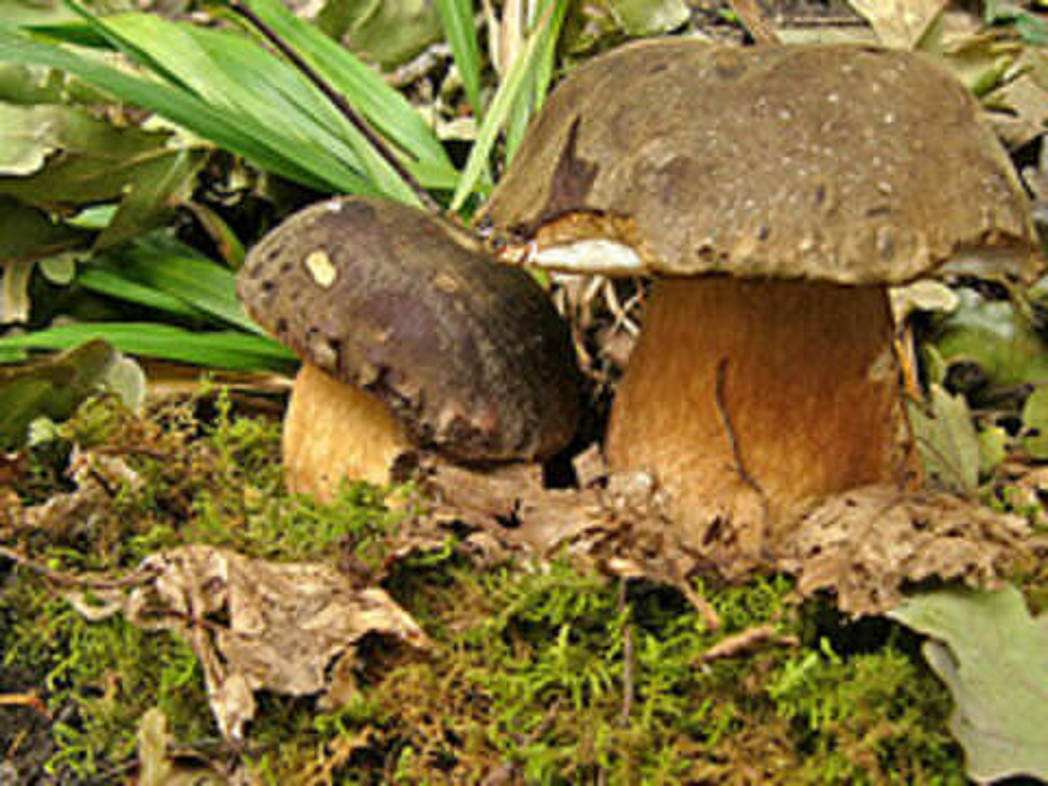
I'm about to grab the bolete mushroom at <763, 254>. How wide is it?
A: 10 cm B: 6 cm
A

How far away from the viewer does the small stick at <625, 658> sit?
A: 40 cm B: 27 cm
B

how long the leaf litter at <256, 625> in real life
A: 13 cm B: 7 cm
B

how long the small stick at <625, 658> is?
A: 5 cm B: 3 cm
B

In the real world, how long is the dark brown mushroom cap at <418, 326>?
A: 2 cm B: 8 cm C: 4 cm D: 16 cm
B

